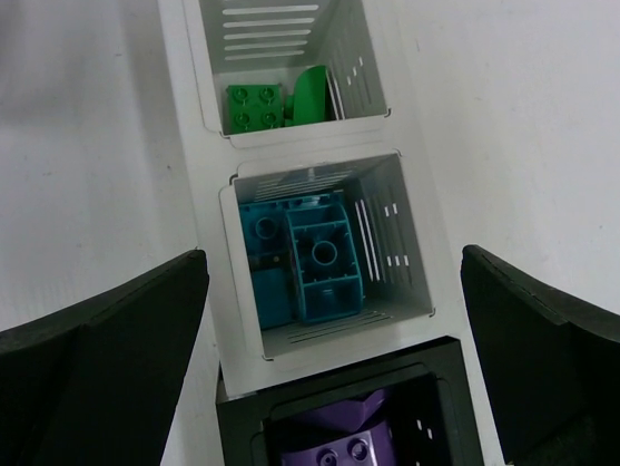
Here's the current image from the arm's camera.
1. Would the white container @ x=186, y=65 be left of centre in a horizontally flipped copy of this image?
no
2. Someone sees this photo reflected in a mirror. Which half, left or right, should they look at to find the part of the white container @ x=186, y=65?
right
